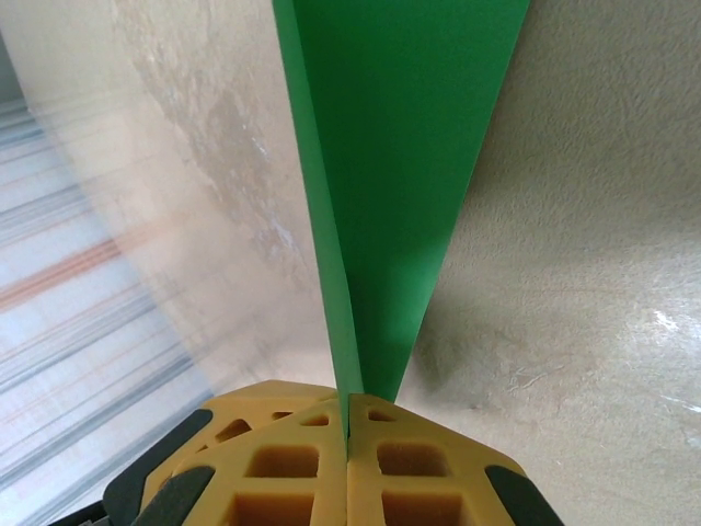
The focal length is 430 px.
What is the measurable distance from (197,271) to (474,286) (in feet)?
0.948

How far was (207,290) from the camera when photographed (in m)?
0.374

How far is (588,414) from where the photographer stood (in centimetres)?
11.9

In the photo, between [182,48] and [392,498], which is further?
[182,48]

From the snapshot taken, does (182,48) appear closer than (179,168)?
Yes

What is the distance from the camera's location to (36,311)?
63.2cm

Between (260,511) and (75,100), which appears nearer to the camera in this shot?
(260,511)

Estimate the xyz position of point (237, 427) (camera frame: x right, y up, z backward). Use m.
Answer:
(-0.032, -0.049, -0.125)

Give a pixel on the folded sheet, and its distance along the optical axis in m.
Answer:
(405, 166), 0.115 m

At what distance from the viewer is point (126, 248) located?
0.612 m

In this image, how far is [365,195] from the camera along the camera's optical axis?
127mm

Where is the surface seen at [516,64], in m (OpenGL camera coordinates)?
(0.034, 0.040, -0.087)

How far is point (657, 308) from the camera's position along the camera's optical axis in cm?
9.0

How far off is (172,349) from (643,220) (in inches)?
28.45

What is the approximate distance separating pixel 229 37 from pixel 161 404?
0.659m

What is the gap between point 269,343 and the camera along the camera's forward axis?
31.2cm

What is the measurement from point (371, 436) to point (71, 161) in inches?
26.44

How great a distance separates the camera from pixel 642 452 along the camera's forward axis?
0.366ft
